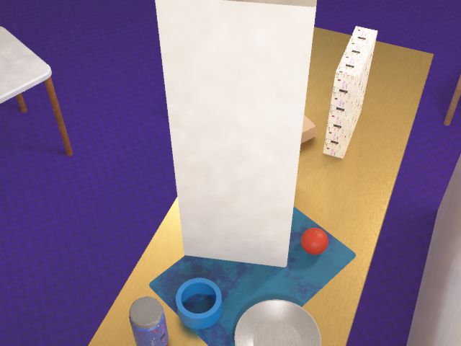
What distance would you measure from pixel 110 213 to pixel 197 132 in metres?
1.40

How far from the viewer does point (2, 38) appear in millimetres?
2444

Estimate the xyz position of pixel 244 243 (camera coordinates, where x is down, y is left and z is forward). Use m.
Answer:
(0.157, -0.031, 1.365)

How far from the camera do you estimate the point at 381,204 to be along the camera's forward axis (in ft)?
5.04

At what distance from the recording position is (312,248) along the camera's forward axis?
1.40 meters

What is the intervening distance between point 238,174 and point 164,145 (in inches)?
60.12

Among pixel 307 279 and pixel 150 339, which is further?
pixel 307 279

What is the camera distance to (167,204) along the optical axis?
2465 mm

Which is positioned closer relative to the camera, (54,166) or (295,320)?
(295,320)

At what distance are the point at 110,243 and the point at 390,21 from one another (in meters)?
1.96

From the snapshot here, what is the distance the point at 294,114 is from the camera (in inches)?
41.46

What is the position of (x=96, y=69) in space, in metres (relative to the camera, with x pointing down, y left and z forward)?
(-0.515, 0.665, 3.033)

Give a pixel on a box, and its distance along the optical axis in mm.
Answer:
(348, 91), 1467 mm

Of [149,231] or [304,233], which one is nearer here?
[304,233]

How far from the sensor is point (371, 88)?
1828 millimetres

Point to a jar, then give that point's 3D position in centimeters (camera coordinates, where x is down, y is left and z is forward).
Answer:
(148, 322), at (29.1, 15.9, 118.6)

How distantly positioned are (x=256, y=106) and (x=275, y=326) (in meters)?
0.52

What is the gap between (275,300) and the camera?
52.36 inches

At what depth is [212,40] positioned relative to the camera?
0.96 meters
